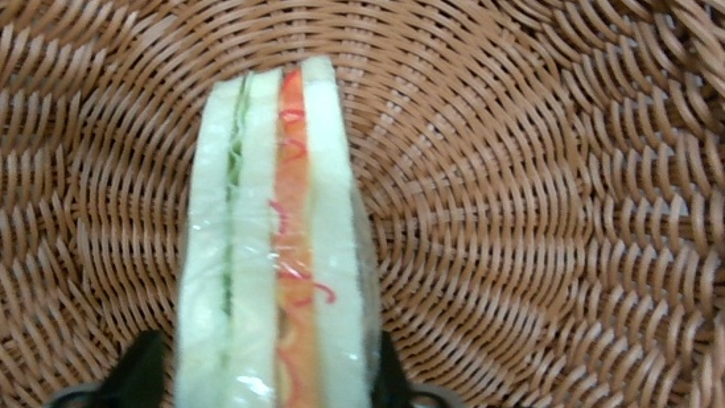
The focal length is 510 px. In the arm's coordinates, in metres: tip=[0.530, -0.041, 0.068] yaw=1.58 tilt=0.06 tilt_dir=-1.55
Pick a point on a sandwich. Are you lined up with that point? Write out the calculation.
Sandwich: at (277, 247)
Going straight down, the gripper lands at: (268, 351)
Error right in the image ≈ 0.005 m
Error up in the image ≈ 0.039 m
Image right, in the arm's axes = (cos(yaw), sin(yaw)) = (cos(1.58), sin(1.58)) = (-0.009, 1.000)
Image up, in the arm's axes = (-sin(yaw), cos(yaw)) = (-1.000, -0.009)
Move = error right · image right + error up · image up = 0.005 · (-0.009, 1.000) + 0.039 · (-1.000, -0.009) = (-0.039, 0.005) m
Goal = tip + move = (0.530, -0.041) + (-0.039, 0.005) = (0.491, -0.036) m
Distance to move = √((-0.039)² + 0.005²) = 0.039 m
Lined up (within 0.02 m)? 0.039 ≥ 0.02, so no
